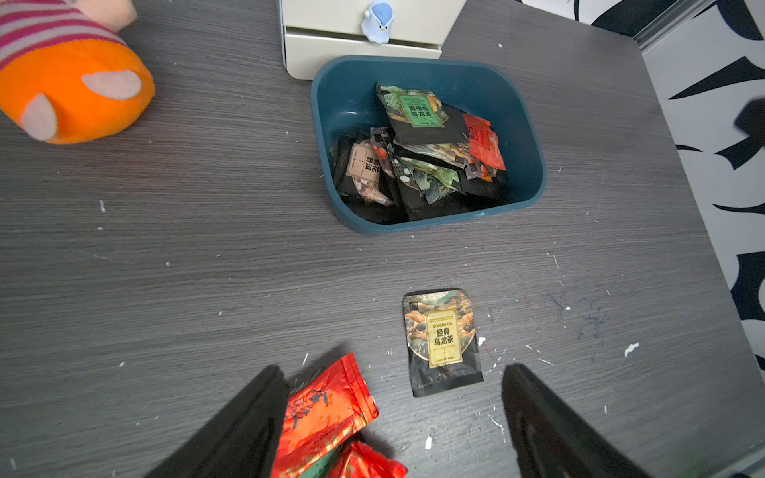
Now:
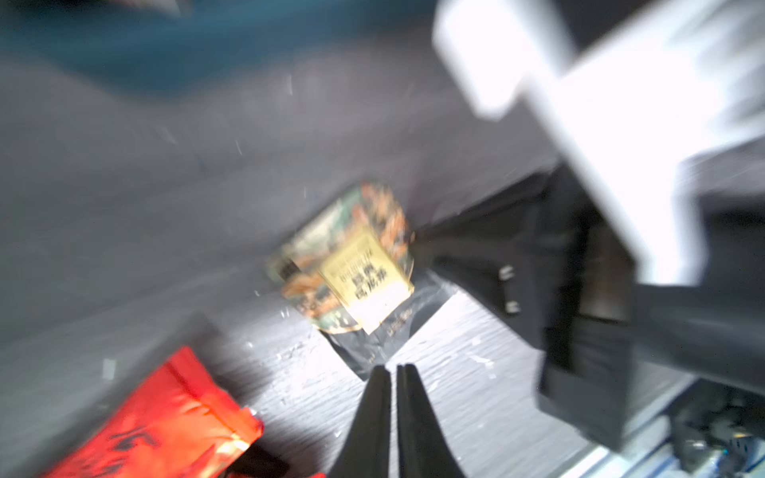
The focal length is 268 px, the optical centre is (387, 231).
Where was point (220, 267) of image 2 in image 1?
[364, 316]
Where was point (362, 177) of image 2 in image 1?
[439, 283]
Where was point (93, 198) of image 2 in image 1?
[321, 269]
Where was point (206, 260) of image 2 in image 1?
[359, 310]
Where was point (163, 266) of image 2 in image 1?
[340, 309]
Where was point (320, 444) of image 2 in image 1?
[393, 451]
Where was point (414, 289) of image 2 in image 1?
[462, 361]
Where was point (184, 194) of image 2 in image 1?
[357, 275]
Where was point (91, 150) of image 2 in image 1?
[327, 247]
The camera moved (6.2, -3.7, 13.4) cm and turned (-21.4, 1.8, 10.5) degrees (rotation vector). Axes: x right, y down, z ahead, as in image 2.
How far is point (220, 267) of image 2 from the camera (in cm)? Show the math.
In image 1: (364, 316)
Lens distortion: small
Corrected for the turn = (364, 316) rotated by (21.4, -1.8, -10.5) degrees = (363, 217)
Parallax in x = 363 - 220 = 143 px
Pixels from centre = 363 - 387 = -24 px
Depth = (focal length * move right - pixels from centre * move ahead) / parallax = (268 * 6.2 - (-24) * 13.4) / 143 = (1661.6 - (-321.6)) / 143 = 1983.2 / 143 = 13.9 cm
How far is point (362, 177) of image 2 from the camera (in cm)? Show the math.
In image 1: (439, 283)
Lens distortion: small
Corrected for the turn = (439, 283) rotated by (21.4, -1.8, -10.5) degrees = (430, 173)
Parallax in x = 430 - 362 = 68 px
Pixels from centre = 430 - 387 = 43 px
Depth = (focal length * move right - pixels from centre * move ahead) / parallax = (268 * 6.2 - 43 * 13.4) / 68 = (1661.6 - 576.2) / 68 = 1085.4 / 68 = 16.0 cm
